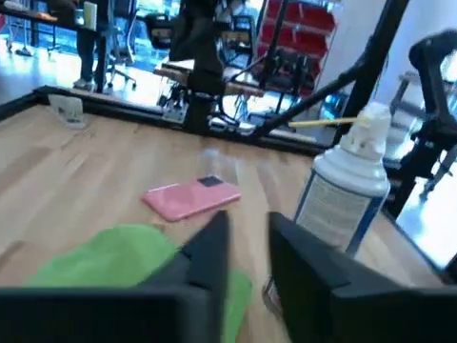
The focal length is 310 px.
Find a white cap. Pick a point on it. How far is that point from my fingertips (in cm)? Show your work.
Where the fingertips would meet: pixel (251, 228), depth ≈ 11.0 cm
White cap: pixel (363, 142), depth ≈ 24.3 cm
Ahead = object depth - fingertip depth = 24.3 - 11.0 = 13.3 cm
Right of the fingertips ≈ 10.1 cm
Down from the fingertips ≈ -4.4 cm
Straight-line distance = √(ahead² + right² + down²) = √(13.3² + 10.1² + (-4.4)²) = 17.3 cm
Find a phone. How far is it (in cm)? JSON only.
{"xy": [178, 200], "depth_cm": 44.6}
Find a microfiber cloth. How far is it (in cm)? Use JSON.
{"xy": [123, 253], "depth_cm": 27.9}
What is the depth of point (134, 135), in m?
0.631
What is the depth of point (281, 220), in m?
0.096
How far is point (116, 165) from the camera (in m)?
0.506
